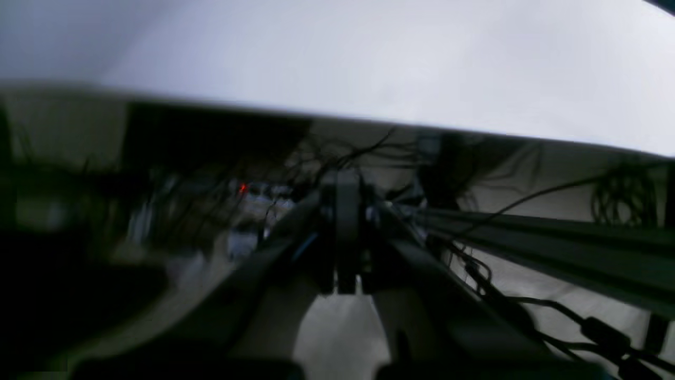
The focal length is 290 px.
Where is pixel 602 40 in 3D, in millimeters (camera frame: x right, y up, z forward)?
(166, 98, 181)

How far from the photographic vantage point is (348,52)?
17.8 centimetres

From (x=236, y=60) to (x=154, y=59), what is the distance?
4.9 cm

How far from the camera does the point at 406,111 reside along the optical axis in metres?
0.180

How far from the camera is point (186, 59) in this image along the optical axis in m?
0.173

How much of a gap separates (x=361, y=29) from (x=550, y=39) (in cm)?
12.0

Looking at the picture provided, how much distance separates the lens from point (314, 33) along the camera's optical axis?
0.177 m

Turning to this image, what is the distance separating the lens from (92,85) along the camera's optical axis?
174mm

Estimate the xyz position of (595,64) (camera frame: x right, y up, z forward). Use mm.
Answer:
(161, 82, 181)

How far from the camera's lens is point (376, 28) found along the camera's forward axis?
17.9 centimetres

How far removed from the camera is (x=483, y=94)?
0.182 meters

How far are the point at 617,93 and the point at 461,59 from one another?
10.4 cm

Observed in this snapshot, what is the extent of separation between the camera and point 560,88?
7.15 inches

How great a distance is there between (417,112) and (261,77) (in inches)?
3.90

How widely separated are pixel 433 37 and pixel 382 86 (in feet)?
0.148

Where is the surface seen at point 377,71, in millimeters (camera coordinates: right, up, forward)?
(22, 76, 179)

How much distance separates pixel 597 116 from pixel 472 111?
0.082 metres

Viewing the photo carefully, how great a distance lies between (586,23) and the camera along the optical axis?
18.0cm
